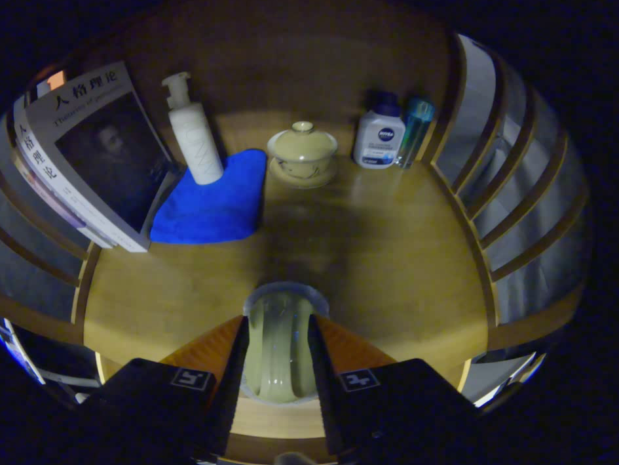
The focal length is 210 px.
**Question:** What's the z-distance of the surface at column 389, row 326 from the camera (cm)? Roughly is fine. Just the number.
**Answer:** 17

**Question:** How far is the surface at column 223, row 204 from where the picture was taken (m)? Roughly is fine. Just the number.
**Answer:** 0.23

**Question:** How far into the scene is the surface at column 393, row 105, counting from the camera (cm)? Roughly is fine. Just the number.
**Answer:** 19

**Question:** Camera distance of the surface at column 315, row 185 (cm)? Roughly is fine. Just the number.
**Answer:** 26

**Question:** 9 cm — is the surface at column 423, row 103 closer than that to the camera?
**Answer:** No

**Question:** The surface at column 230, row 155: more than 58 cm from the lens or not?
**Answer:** No

